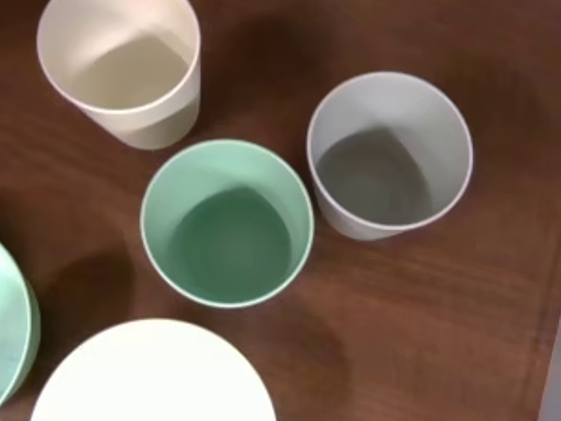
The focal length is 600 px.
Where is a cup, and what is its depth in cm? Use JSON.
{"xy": [118, 24], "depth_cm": 32.4}
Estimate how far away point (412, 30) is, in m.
0.384
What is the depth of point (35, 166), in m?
0.359
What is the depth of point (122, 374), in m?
0.319
